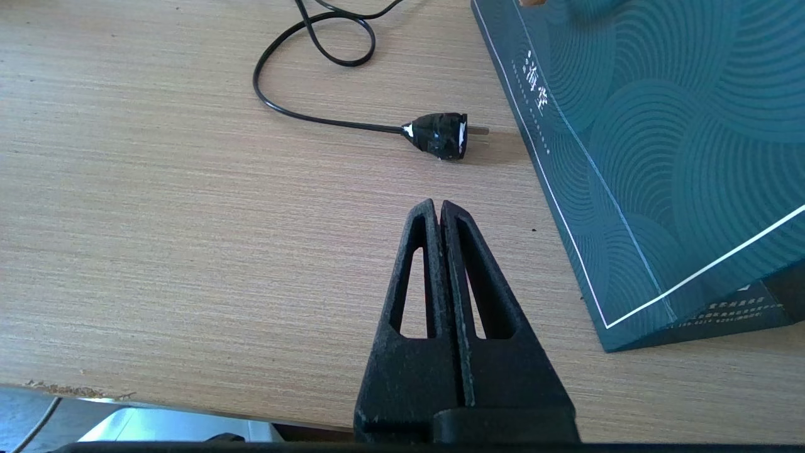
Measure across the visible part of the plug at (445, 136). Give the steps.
Actual size ≈ 2.9 cm
Edge pixels: (445, 112), (445, 159)
Size in the image = 159 − 112 = 47 px
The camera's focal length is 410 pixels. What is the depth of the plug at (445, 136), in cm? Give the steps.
Distance = focal length × actual size ÷ size in the image = 410 × 2.9 ÷ 47 = 25.3 cm
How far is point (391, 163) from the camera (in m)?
0.27
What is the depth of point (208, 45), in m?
0.33
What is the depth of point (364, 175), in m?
0.27
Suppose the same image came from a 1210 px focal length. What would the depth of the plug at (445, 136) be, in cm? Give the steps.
Distance = focal length × actual size ÷ size in the image = 1210 × 2.9 ÷ 47 = 74.7 cm
